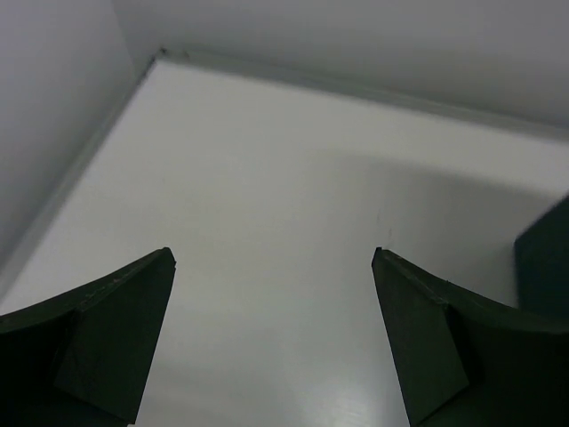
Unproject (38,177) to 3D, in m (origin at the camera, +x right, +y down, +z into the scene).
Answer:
(-0.332, -0.049, 0.459)

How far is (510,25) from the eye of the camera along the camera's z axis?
422 mm

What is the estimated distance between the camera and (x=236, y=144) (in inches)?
16.71

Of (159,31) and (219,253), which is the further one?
(159,31)

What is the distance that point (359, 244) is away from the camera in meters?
0.365

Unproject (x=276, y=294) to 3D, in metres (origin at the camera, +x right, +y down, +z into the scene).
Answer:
(-0.011, 0.077, 0.333)

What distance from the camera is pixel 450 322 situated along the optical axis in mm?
83

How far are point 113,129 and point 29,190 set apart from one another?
142 millimetres

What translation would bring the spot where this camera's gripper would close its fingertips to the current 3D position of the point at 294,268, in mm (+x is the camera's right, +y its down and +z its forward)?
(14, 35, 198)

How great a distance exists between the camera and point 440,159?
0.431 m

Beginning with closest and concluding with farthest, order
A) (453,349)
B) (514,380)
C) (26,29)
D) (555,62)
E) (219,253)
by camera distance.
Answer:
(514,380) → (453,349) → (219,253) → (26,29) → (555,62)

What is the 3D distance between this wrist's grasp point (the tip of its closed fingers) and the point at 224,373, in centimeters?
19.4

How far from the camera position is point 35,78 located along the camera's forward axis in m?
0.422

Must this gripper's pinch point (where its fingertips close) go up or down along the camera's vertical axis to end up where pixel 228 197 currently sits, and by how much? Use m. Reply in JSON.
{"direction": "up", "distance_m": 0.037}

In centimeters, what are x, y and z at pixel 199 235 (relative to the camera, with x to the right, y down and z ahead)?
(-9.1, 2.2, 36.1)

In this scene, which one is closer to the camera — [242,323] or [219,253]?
[242,323]

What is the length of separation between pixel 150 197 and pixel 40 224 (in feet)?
0.389

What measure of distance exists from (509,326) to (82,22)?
0.598 meters

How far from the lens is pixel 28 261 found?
1.116 feet

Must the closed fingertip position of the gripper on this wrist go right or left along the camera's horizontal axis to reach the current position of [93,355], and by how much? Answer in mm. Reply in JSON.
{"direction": "left", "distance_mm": 43}

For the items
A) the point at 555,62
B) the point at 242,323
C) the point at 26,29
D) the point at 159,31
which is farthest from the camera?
the point at 159,31

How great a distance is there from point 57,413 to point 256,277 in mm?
267

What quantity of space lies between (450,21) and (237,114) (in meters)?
0.293

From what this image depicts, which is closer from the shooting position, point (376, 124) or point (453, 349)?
point (453, 349)

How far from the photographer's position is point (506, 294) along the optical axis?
0.345 m

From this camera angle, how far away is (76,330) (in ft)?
0.262

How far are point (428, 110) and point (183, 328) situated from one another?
0.414 m
